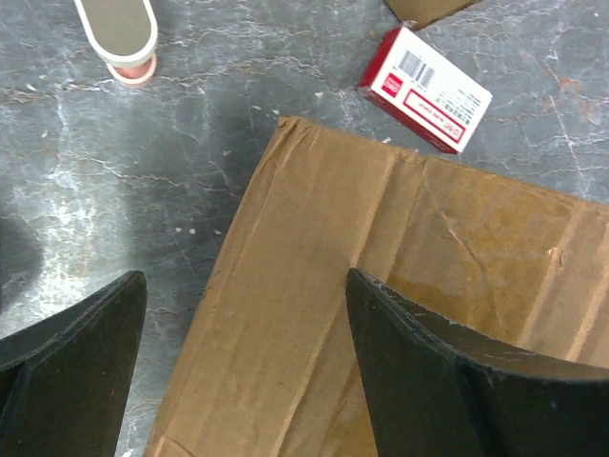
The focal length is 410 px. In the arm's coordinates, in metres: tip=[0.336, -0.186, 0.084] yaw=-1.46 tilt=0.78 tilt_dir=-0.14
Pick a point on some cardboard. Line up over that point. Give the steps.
Cardboard: at (520, 257)
Where the gripper would land: (241, 276)
Gap right in the image ~ 0.078 m
Gap up in the image ~ 0.012 m
Image right, in the arm's axes = (cos(yaw), sin(yaw)) = (cos(-1.46), sin(-1.46)) = (0.111, -0.994)
Image up, in the arm's axes = (-sin(yaw), cos(yaw)) = (0.994, 0.111)
Move = gap right * image right + gap up * image up = 0.078 * (0.111, -0.994) + 0.012 * (0.994, 0.111) = (0.021, -0.076) m
New position = tip + move = (0.336, -0.186) + (0.021, -0.076) = (0.357, -0.262) m
Distance to move = sqrt(0.021**2 + (-0.076)**2) = 0.079 m
Lined up to begin with (within 0.02 m)? 0.079 >= 0.02, so no
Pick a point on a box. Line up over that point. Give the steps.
Box: at (414, 83)
Where the gripper would land: (241, 276)
Gap right in the image ~ 0.106 m
Gap up in the image ~ 0.086 m
Image right, in the arm's axes = (cos(yaw), sin(yaw)) = (cos(-1.46), sin(-1.46)) = (0.111, -0.994)
Image up, in the arm's axes = (-sin(yaw), cos(yaw)) = (0.994, 0.111)
Move = gap right * image right + gap up * image up = 0.106 * (0.111, -0.994) + 0.086 * (0.994, 0.111) = (0.097, -0.096) m
New position = tip + move = (0.336, -0.186) + (0.097, -0.096) = (0.433, -0.282) m
Distance to move = sqrt(0.097**2 + (-0.096)**2) = 0.136 m
Lined up to begin with (within 0.02 m)? 0.136 >= 0.02, so no
